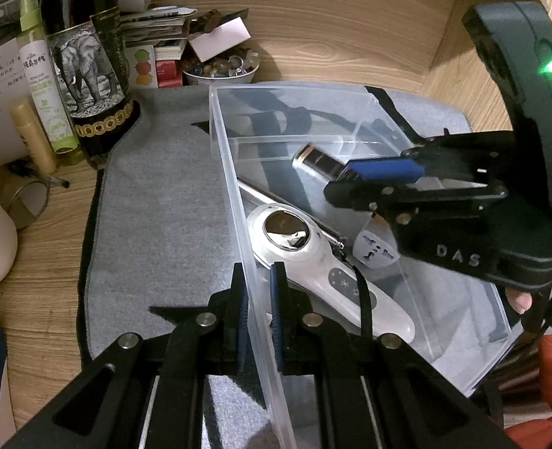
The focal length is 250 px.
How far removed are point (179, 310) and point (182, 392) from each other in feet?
0.39

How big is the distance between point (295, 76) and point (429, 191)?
380 mm

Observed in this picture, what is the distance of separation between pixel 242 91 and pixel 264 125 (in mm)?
44

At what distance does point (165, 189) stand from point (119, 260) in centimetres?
7.7

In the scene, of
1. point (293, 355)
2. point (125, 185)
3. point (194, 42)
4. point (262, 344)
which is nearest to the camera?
point (293, 355)

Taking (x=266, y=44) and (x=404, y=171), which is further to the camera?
(x=266, y=44)

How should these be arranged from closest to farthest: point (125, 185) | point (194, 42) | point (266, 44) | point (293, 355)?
point (293, 355) → point (125, 185) → point (194, 42) → point (266, 44)

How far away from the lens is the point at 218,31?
238 millimetres

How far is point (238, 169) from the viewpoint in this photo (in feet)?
0.77

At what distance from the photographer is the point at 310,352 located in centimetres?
7.3

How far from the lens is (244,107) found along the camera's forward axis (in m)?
0.20

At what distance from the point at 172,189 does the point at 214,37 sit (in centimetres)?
20.0

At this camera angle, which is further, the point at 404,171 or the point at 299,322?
the point at 404,171

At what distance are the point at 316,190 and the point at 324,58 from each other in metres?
0.30

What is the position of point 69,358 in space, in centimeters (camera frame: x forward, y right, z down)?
(12.5, -15.5, 10.8)

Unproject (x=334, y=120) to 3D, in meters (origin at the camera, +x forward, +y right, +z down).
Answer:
(0.235, 0.059, -0.103)

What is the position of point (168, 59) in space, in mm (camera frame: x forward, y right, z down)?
(221, -118, -183)

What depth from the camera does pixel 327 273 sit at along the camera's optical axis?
0.16m

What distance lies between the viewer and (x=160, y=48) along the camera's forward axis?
0.676 feet

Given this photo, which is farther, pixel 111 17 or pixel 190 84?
pixel 190 84

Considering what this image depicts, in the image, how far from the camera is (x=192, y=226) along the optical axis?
0.647 ft

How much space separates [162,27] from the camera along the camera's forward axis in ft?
0.59

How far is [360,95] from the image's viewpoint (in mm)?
213
